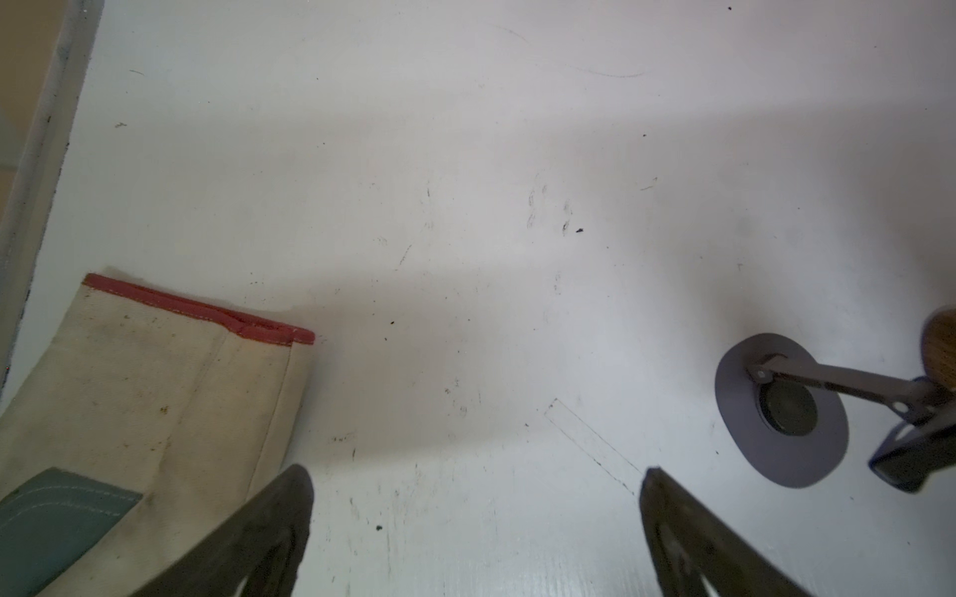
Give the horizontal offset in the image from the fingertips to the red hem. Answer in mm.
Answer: left 116 millimetres
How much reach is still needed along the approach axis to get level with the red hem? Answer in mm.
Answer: 92 millimetres
